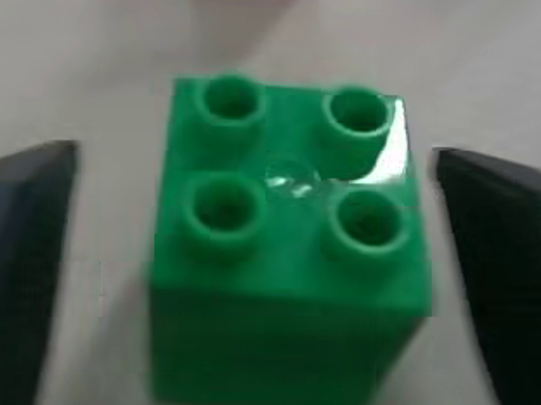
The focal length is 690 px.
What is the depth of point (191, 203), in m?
0.078
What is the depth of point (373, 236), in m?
0.084
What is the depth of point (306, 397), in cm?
9.6
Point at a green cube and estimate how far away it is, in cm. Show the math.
Position in the image: (288, 236)
Opposite edges: (154, 234), (429, 260)
Size in pixels = √((429 − 154)² + (260 − 234)²) = 276 px
True size ≈ 3.2 cm
Depth = focal length × true size ÷ size in pixels = 690 × 3.2 ÷ 276 = 8.0 cm
